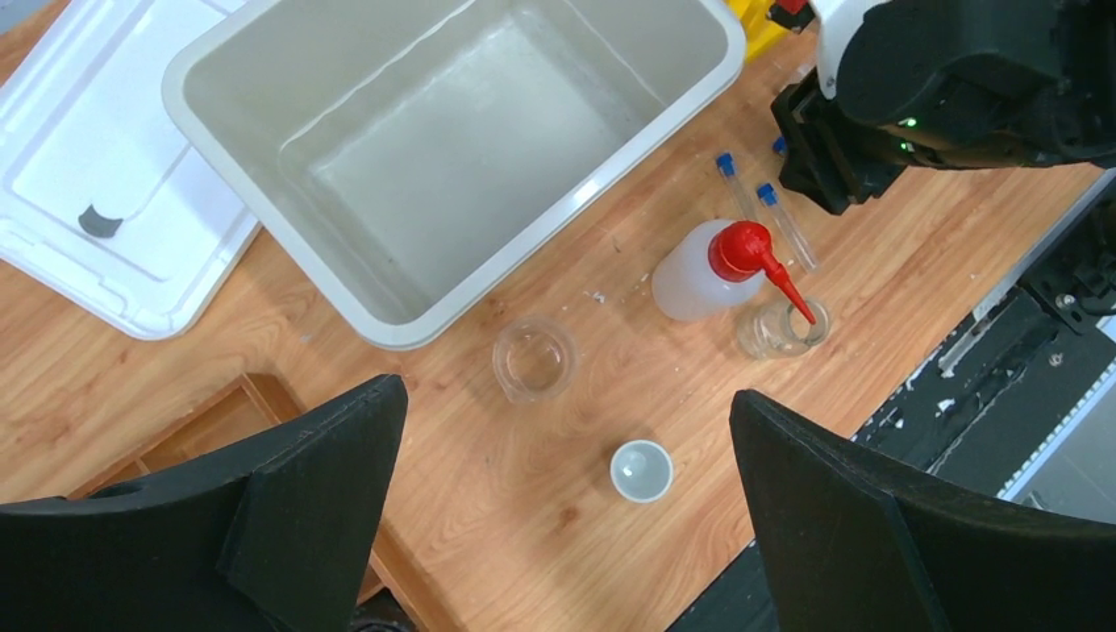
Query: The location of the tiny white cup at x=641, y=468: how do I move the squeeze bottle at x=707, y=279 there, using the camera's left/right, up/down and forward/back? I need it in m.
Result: 0.034 metres left; 0.135 metres down; 0.062 metres forward
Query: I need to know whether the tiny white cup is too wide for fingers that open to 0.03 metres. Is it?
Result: yes
